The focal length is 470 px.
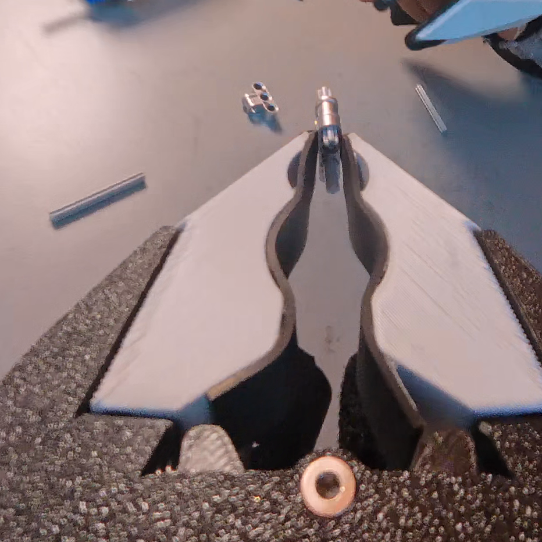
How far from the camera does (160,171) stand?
22.0cm

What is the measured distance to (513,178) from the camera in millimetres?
273

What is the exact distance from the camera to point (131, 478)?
0.211ft

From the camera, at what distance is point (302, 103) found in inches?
10.23

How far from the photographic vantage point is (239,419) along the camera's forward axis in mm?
74

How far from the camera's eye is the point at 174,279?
0.292 ft

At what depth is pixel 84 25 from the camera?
0.814 feet

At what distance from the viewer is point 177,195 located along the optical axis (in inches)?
8.52
